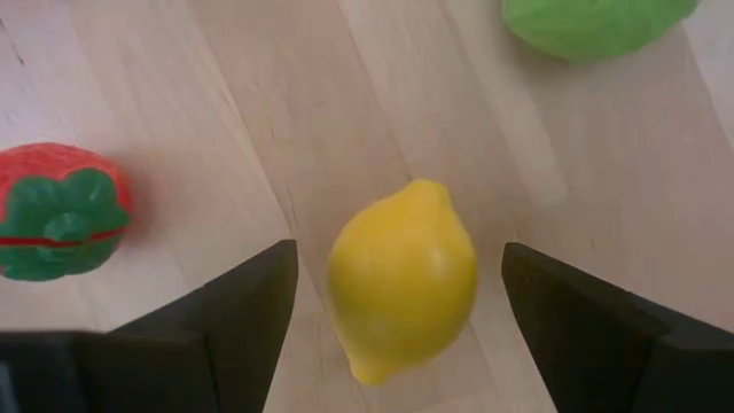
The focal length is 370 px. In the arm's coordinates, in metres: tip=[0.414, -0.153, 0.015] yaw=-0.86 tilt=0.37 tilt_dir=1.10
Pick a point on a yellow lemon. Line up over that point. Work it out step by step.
Yellow lemon: at (404, 259)
Where the gripper would land: (401, 265)
Gap right in the image ≈ 0.001 m
Gap up in the image ≈ 0.004 m
Image right, in the arm's axes = (cos(yaw), sin(yaw)) = (cos(-0.86), sin(-0.86)) = (0.652, -0.758)
Image up, in the arm's axes = (-sin(yaw), cos(yaw)) = (0.758, 0.652)
Move = gap right * image right + gap up * image up = 0.001 * (0.652, -0.758) + 0.004 * (0.758, 0.652) = (0.004, 0.002) m
Target = tip + move = (0.414, -0.153) + (0.004, 0.002) = (0.418, -0.151) m
Length of the move = sqrt(0.004^2 + 0.002^2) = 0.004 m
Lined up already (within 0.02 m)? 0.004 < 0.02, so yes
